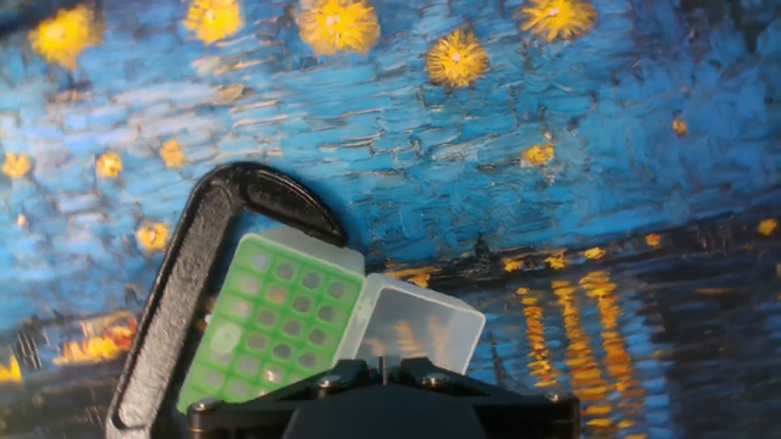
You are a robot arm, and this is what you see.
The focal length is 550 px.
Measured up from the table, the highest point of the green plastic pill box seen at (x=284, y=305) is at 13.2 centimeters.
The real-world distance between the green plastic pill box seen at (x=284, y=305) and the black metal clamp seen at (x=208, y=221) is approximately 15.6 centimeters.
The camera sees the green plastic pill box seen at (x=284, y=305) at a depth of 35.7 centimeters.
